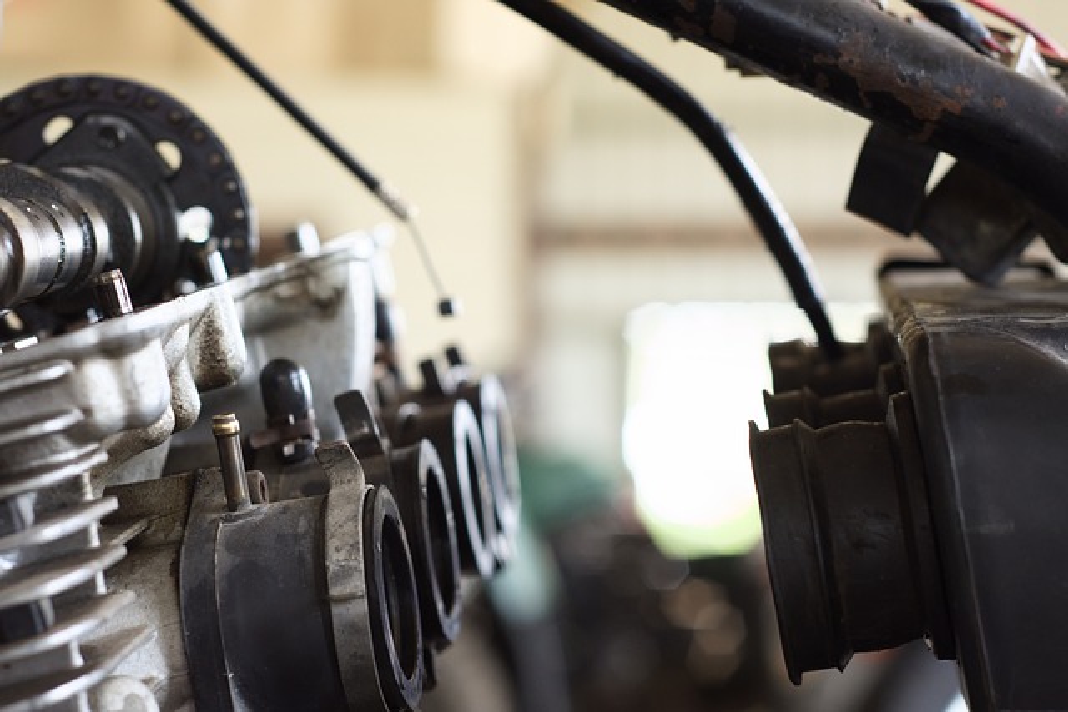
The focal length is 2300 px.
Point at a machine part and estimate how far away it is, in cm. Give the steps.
Location: (848, 537)
Edges: (835, 427), (865, 647)
Size in the image = sqrt((865 - 835)^2 + (647 - 427)^2) = 222 px
Real size: about 4.7 cm
Distance = focal length * real size / size in the image = 2300 * 4.7 / 222 = 48.7 cm
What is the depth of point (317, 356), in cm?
61.3
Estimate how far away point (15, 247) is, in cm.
47.6
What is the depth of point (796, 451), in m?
0.500
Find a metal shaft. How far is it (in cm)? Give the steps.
Location: (231, 461)
Edges: (222, 414), (241, 509)
Size in the image = sqrt((241 - 222)^2 + (509 - 414)^2) = 97 px
Real size: about 2.1 cm
Distance = focal length * real size / size in the image = 2300 * 2.1 / 97 = 49.8 cm
